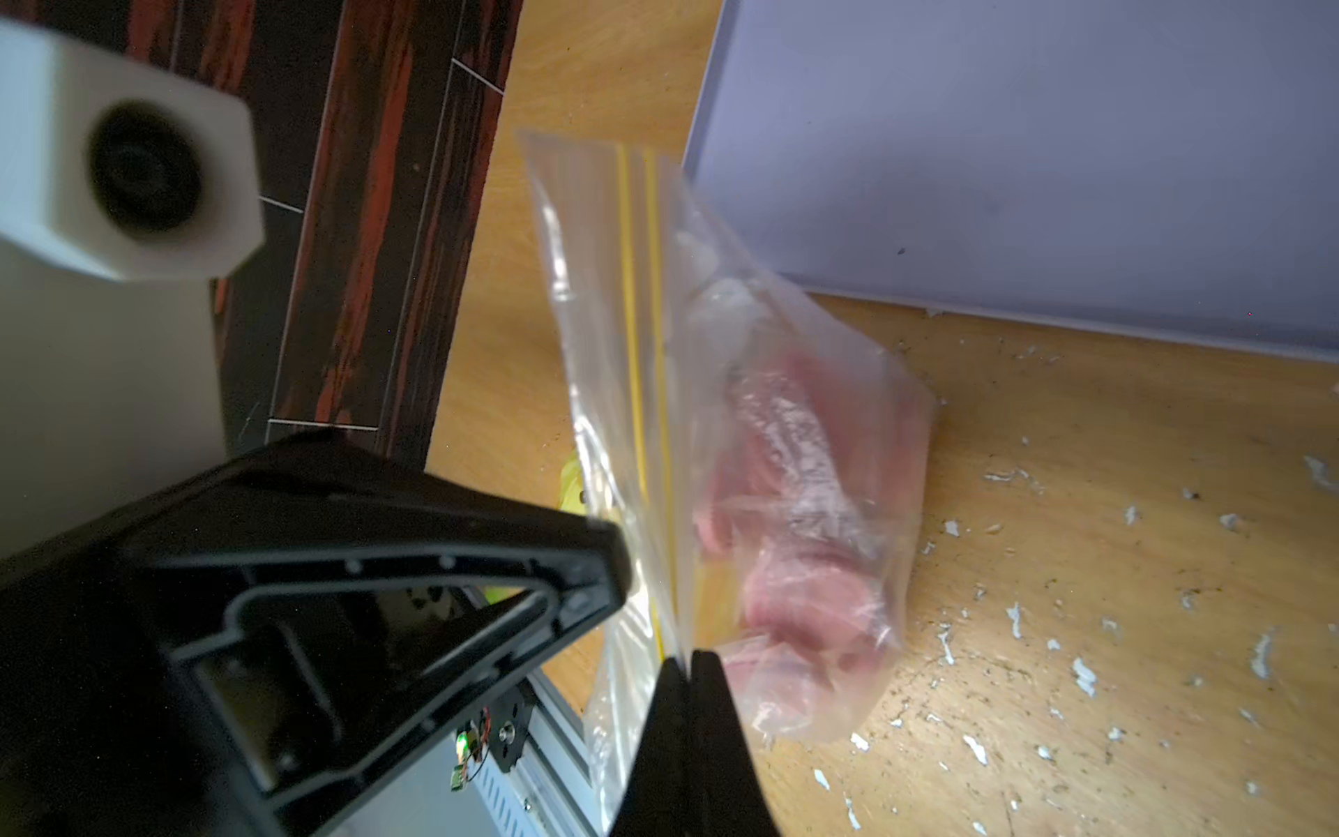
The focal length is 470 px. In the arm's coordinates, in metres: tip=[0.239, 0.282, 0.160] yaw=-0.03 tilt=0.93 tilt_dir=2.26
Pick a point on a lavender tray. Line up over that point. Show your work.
Lavender tray: pixel (1015, 144)
Spot straight below the gripper: (911, 590)
Gap right in the image: about 0.056 m
Gap up in the image: about 0.176 m
Image right, in the arm's axes = (cos(yaw), sin(yaw)) = (cos(-0.03), sin(-0.03)) = (1.000, -0.030)
Image up, in the arm's axes = (-sin(yaw), cos(yaw)) = (0.030, 1.000)
Move = gap right * image right + gap up * image up = 0.056 * (1.000, -0.030) + 0.176 * (0.030, 1.000) = (0.061, 0.174) m
Target = tip + move = (0.239, 0.282) + (0.061, 0.174) = (0.300, 0.456) m
Distance to move = sqrt(0.061^2 + 0.174^2) = 0.184 m
Lined up before moving (within 0.02 m)? 0.184 >= 0.02, so no
